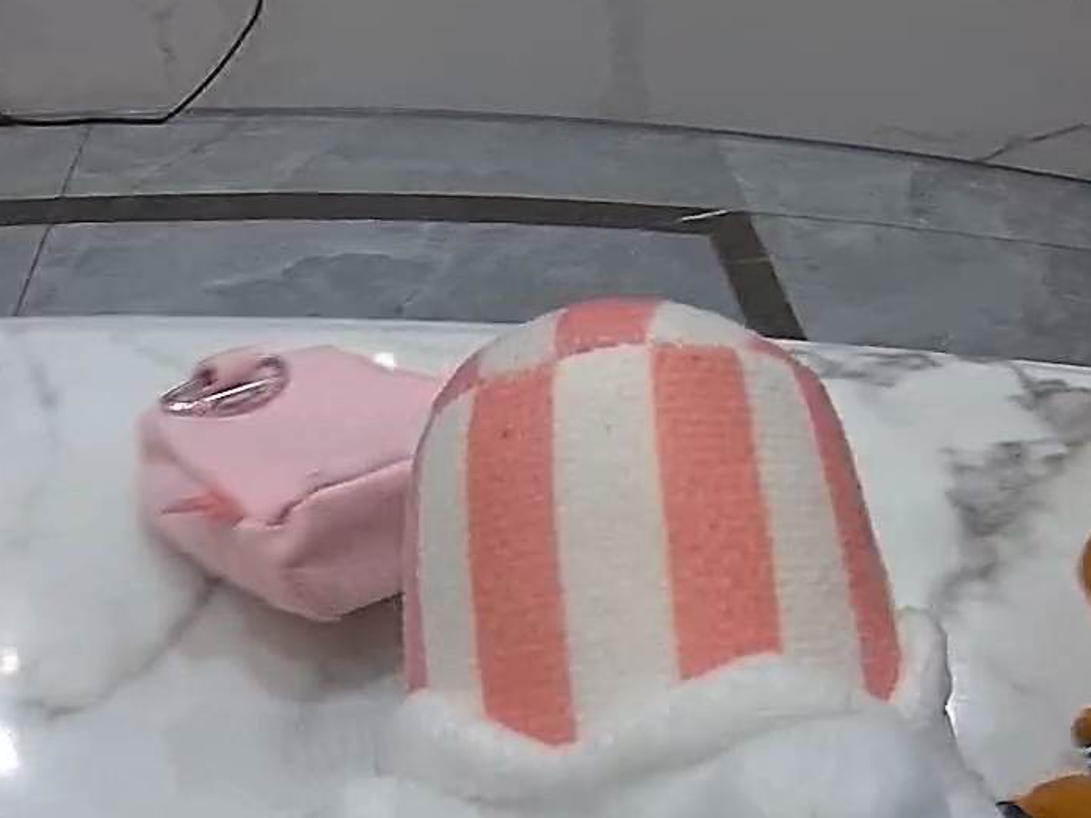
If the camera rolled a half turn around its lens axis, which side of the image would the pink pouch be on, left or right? right
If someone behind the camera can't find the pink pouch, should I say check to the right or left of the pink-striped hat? left
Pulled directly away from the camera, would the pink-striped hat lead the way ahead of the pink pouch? no
